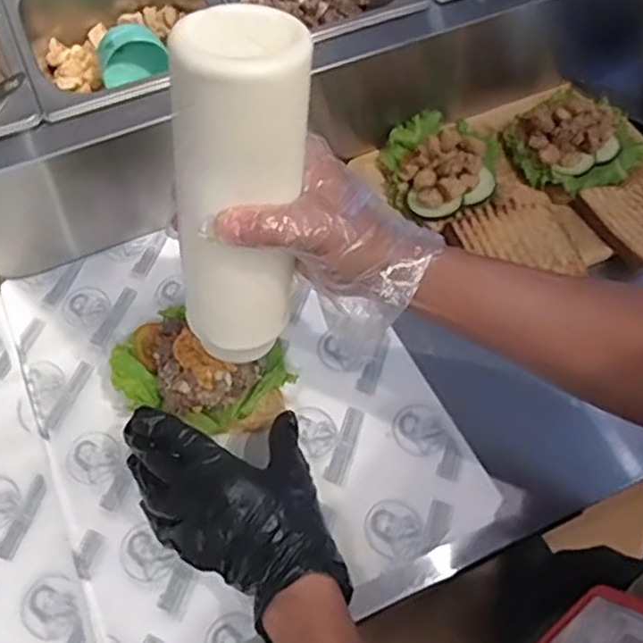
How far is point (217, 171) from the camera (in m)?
0.35
